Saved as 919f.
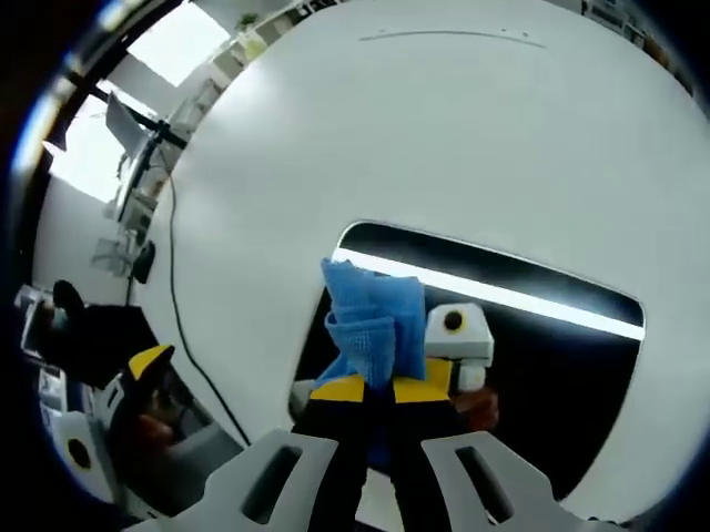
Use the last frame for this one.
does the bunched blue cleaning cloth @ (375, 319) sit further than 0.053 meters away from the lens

yes

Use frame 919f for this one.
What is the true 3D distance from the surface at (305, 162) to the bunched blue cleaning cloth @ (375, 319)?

roughly 0.171 meters

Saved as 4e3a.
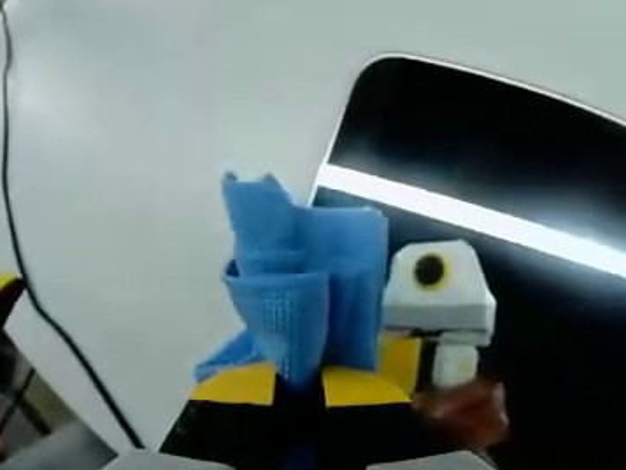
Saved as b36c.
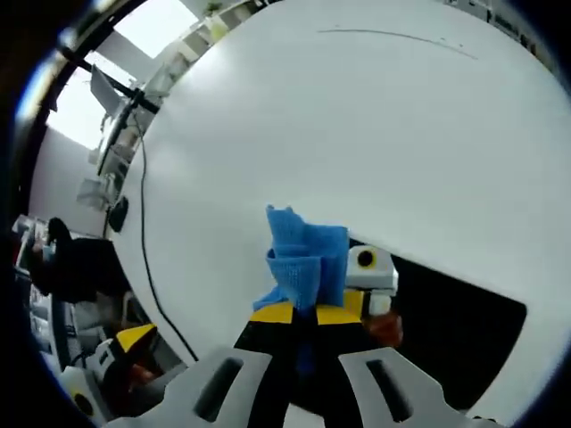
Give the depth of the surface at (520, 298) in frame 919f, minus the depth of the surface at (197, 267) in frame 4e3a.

-0.048 meters

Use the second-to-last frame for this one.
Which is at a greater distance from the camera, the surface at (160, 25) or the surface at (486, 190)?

the surface at (160, 25)

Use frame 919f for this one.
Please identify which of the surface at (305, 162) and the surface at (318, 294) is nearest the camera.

the surface at (318, 294)

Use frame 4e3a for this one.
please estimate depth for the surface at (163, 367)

roughly 0.161 meters

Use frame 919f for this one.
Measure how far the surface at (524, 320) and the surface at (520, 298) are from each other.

roughly 0.013 meters

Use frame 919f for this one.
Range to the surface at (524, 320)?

roughly 0.109 meters

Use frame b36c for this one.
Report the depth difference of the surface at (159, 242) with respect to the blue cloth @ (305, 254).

roughly 0.122 meters

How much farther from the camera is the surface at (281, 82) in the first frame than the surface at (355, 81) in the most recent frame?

0.119 meters

